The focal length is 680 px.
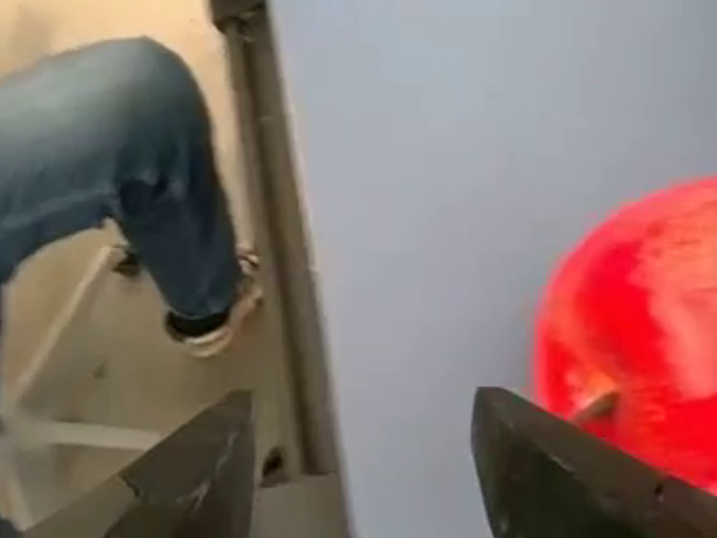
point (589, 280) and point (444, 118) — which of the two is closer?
point (589, 280)

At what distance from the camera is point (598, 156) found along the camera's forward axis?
199 mm

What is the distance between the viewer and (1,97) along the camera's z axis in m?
0.564

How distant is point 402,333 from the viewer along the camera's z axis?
0.203 m

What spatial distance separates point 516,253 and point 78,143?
18.16 inches

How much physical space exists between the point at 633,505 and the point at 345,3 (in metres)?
0.202

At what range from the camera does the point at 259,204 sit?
0.763 feet

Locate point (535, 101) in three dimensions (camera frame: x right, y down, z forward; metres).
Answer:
(0.051, -0.049, 0.207)

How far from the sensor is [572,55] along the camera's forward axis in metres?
0.207

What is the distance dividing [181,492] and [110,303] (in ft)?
4.013

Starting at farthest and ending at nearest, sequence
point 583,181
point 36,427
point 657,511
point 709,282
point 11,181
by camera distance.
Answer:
point 36,427, point 11,181, point 583,181, point 709,282, point 657,511

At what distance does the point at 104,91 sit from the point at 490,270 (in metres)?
0.451

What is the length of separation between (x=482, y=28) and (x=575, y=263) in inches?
4.11

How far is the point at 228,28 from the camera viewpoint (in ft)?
0.829

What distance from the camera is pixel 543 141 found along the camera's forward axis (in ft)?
0.668

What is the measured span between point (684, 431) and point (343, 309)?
0.110 m

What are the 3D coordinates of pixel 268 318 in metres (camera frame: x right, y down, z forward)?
(-0.031, 0.017, 0.226)

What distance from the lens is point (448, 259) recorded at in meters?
0.204

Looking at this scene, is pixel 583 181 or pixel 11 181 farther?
pixel 11 181

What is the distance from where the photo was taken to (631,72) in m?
0.201

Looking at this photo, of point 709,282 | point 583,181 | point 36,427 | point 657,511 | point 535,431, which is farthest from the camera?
point 36,427

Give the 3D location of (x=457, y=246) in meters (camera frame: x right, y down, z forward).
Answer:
(0.029, -0.006, 0.204)

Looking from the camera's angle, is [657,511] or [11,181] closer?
[657,511]
